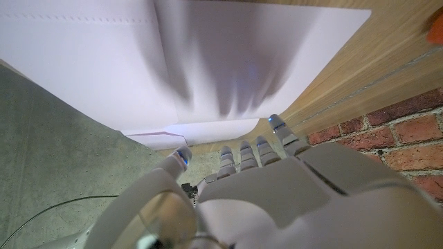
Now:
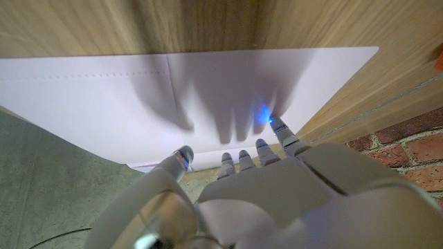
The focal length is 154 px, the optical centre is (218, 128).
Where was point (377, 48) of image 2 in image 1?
[370, 11]
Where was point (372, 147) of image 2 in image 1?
[362, 129]
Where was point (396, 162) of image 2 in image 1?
[382, 143]
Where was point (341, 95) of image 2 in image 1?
[334, 66]
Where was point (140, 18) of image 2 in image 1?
out of view
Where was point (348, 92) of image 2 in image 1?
[341, 63]
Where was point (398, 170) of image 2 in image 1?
[383, 151]
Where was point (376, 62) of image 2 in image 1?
[369, 29]
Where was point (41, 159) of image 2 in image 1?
[35, 129]
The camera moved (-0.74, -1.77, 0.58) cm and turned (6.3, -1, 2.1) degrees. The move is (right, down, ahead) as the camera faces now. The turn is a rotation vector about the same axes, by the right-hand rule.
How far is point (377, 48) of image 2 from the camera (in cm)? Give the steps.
Match in image 1: (370, 11)
Lens distortion: small, but non-square pixels can throw off triangulation
Estimated depth ≈ 13.0 cm
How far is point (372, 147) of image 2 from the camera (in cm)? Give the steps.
Match in image 1: (362, 129)
Lens distortion: small
Without the rotation = (362, 129) rotated by (-6.3, 1, -2.1) degrees = (368, 141)
Disparity in y = 141 - 147 = -6 px, too small to triangulate
Estimated depth ≈ 53.4 cm
